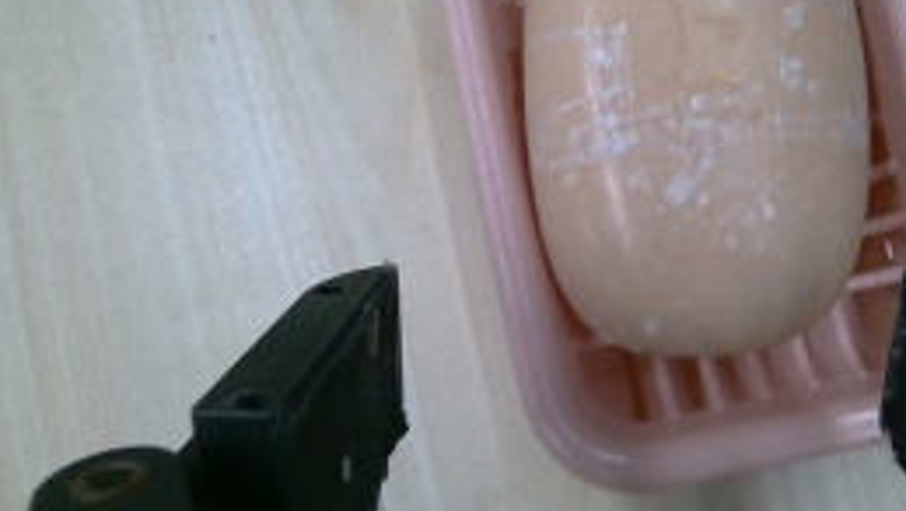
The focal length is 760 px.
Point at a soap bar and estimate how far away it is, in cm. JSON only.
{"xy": [697, 106], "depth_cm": 12.1}
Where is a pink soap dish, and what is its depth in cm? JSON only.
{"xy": [648, 425], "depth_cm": 13.0}
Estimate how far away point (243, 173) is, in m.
0.170
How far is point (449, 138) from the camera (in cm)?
16.8
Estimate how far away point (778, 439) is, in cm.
12.6
